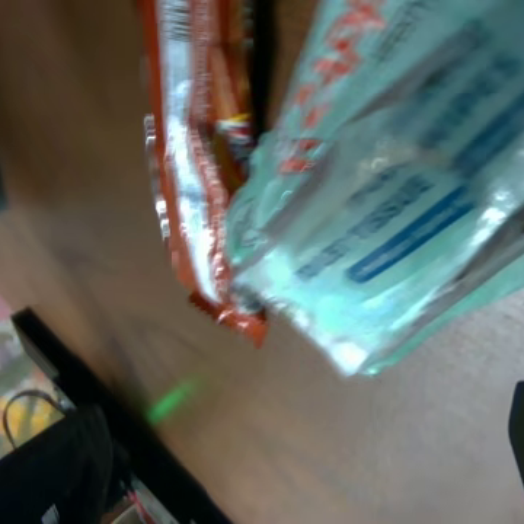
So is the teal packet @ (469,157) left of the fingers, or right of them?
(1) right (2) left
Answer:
(1)
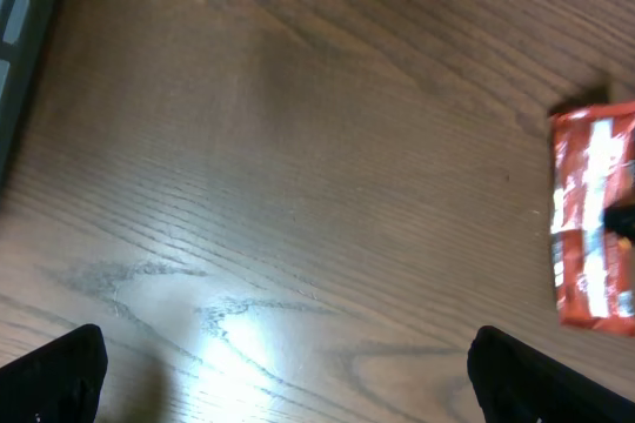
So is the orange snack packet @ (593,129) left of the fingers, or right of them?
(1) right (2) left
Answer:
(1)
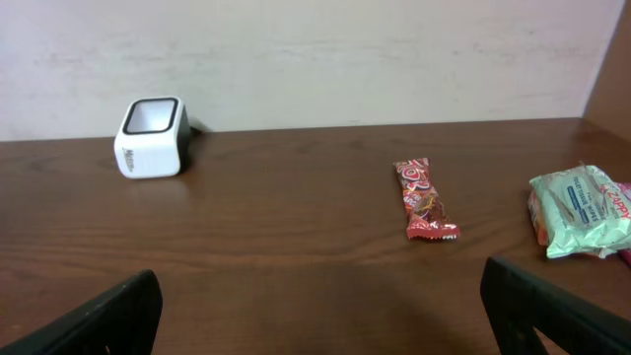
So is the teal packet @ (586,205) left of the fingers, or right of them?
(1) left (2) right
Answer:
(2)
